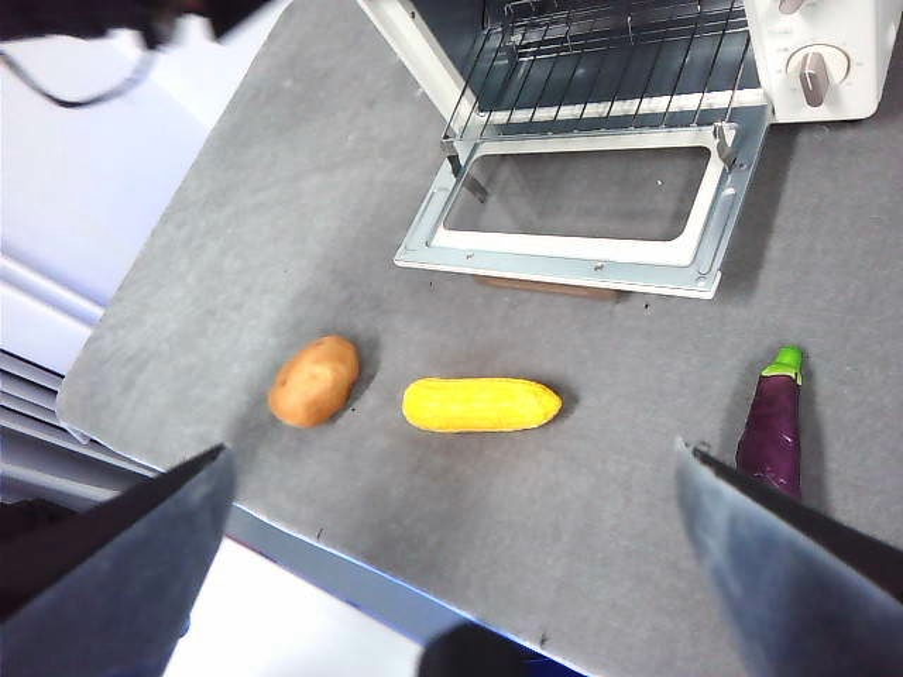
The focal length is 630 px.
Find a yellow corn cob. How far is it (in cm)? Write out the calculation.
Position in the image: (440, 405)
Endpoints: (402, 405), (560, 405)
Apparent size = 560 - 402 = 158 px
Actual size: about 12.8 cm
Depth = focal length * actual size / apparent size = 630 * 12.8 / 158 = 51.0 cm
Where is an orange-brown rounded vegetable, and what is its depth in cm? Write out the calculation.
Position in the image: (312, 387)
Endpoints: (280, 419), (353, 345)
Apparent size = sqrt((353 - 280)^2 + (419 - 345)^2) = 104 px
Actual size: about 9.3 cm
Depth = focal length * actual size / apparent size = 630 * 9.3 / 104 = 56.3 cm
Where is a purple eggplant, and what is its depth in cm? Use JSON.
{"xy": [769, 443], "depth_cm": 36.8}
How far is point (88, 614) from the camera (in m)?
0.080
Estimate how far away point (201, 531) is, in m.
0.108
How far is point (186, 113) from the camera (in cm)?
155.7
